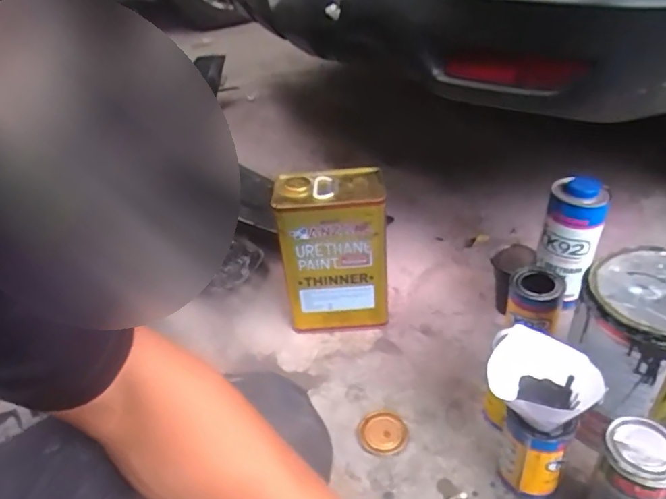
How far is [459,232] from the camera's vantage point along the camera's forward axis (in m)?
1.057

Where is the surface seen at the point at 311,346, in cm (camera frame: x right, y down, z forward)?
(-3.6, 16.1, 86.1)

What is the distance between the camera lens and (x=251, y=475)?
12.71 inches

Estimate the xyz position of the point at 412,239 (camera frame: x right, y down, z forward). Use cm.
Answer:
(16.3, -2.0, 106.9)

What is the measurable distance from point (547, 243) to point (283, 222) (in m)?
0.407

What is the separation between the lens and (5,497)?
0.374 metres

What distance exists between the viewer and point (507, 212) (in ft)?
3.484

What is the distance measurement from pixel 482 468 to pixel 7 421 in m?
0.526

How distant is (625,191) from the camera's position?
1092 mm

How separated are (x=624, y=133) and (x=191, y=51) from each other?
2117mm

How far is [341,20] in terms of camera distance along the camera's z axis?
2.730 feet

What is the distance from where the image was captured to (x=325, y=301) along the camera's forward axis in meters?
0.842

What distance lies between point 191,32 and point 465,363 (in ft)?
7.374

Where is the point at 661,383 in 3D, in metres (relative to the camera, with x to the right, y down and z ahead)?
(0.350, 0.143, 0.556)

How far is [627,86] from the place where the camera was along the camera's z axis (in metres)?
0.618

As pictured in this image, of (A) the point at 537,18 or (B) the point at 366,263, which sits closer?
(A) the point at 537,18

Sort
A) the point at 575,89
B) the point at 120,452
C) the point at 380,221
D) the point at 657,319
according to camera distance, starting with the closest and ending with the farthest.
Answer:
the point at 120,452 < the point at 657,319 < the point at 575,89 < the point at 380,221

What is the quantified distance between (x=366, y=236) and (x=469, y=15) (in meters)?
0.324

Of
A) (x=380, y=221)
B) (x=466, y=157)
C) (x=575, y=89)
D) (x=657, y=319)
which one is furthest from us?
(x=466, y=157)

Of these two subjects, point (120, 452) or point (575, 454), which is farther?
point (575, 454)

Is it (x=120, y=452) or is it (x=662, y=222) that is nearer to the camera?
(x=120, y=452)

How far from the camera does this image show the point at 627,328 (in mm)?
555

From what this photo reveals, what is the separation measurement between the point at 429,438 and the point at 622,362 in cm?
26.0
